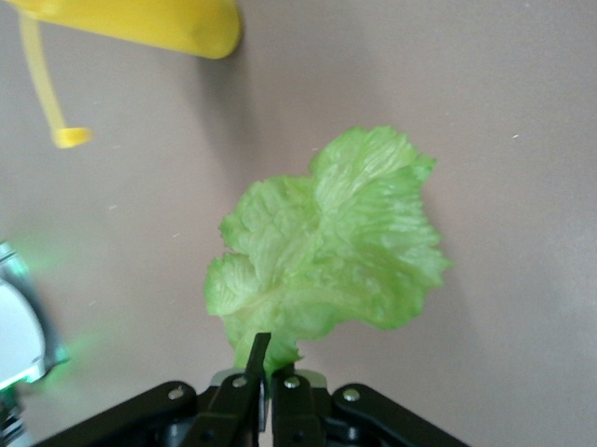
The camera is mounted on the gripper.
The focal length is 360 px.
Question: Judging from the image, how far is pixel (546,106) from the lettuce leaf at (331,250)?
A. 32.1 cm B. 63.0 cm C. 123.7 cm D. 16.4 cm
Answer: D

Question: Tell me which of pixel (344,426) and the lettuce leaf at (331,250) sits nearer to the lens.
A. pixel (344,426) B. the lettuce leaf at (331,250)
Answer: A

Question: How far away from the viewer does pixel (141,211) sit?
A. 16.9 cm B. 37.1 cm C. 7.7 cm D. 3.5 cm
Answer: B

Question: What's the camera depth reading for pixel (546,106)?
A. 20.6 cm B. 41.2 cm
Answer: A

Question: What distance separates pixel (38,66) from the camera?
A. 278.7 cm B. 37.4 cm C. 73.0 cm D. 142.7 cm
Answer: B

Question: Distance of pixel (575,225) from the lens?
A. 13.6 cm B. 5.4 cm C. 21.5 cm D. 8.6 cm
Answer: C

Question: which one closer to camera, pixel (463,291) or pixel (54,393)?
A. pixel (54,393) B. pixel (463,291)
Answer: B

